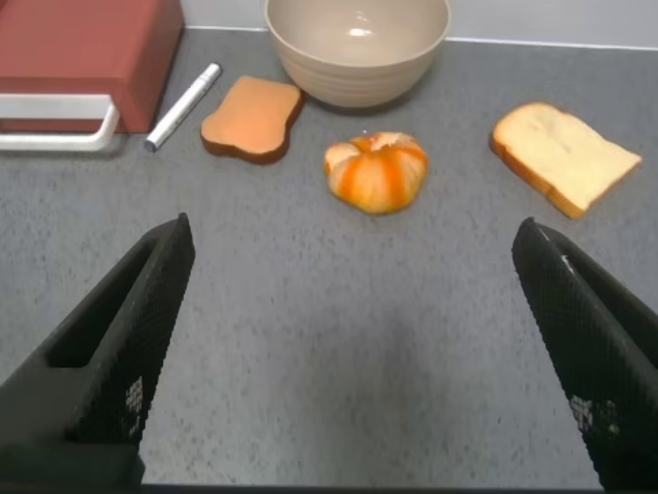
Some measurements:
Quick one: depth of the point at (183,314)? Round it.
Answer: around 39cm
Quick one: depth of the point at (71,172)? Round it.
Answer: around 48cm
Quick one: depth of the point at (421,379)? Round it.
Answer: around 36cm
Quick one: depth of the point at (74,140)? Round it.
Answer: around 44cm
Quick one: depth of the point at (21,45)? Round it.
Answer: around 47cm
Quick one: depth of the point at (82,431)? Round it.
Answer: around 7cm
